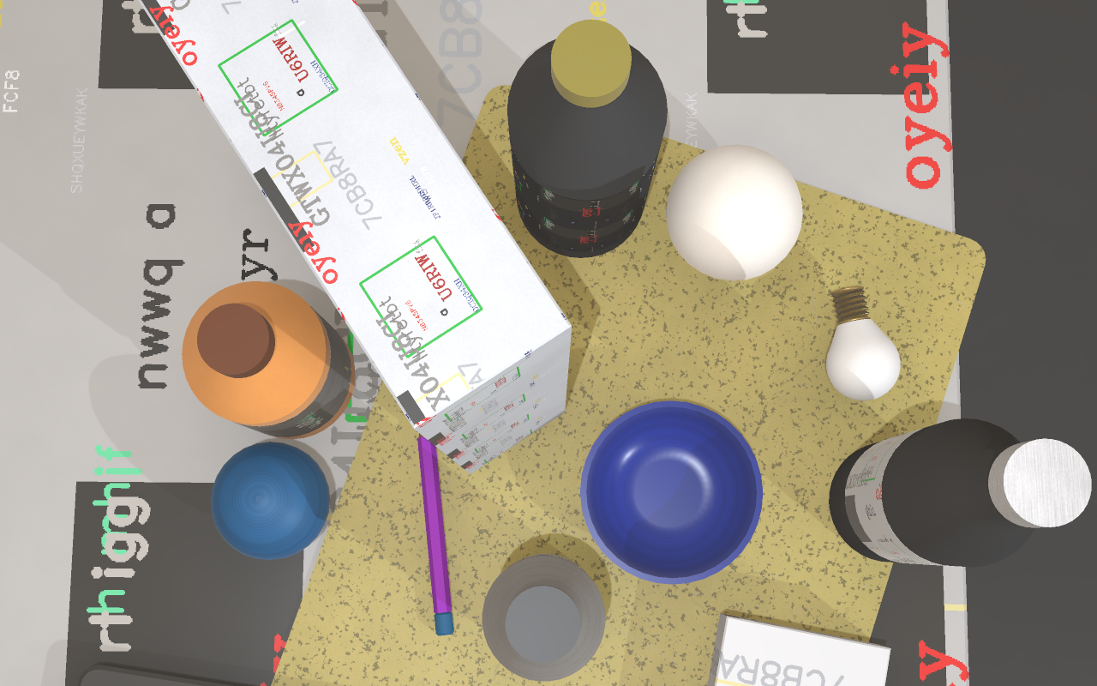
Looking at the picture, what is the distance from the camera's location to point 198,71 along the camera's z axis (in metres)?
0.441

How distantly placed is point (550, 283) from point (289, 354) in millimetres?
166

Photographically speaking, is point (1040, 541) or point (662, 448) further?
point (1040, 541)

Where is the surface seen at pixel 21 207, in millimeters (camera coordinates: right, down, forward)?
(-273, -70, 734)

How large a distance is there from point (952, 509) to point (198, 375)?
320 mm

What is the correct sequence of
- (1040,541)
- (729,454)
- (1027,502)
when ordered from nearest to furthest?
(1027,502), (729,454), (1040,541)

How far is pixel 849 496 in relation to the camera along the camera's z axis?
0.660 m

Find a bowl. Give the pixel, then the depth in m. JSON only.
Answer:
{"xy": [671, 492], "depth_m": 0.707}

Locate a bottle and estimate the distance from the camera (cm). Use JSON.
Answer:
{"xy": [267, 361], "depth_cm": 59.7}

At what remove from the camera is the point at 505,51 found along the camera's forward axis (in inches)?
29.33

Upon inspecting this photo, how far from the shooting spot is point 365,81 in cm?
44.0

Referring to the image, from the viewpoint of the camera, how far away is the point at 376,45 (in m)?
0.442

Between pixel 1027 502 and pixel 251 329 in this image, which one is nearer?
pixel 1027 502

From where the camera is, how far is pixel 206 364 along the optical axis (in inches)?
23.08

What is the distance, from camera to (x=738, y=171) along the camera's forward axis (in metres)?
0.668

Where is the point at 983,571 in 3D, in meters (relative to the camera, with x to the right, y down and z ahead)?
(0.459, 0.241, 1.492)

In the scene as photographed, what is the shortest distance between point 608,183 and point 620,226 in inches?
3.86

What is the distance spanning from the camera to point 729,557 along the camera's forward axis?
680mm

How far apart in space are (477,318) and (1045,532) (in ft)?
3.995
